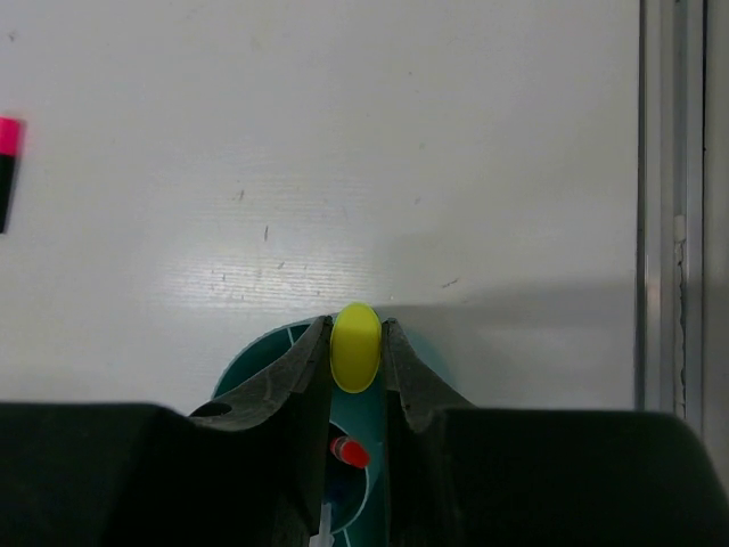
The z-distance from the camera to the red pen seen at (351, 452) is 0.22 metres.
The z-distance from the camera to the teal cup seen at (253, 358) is 0.27 metres.
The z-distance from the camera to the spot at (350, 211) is 0.34 metres.
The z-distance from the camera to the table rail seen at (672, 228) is 0.33 metres.
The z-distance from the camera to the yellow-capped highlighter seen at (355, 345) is 0.14 metres.
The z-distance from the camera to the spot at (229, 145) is 0.36 metres.
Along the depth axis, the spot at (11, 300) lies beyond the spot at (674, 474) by 0.37 metres.
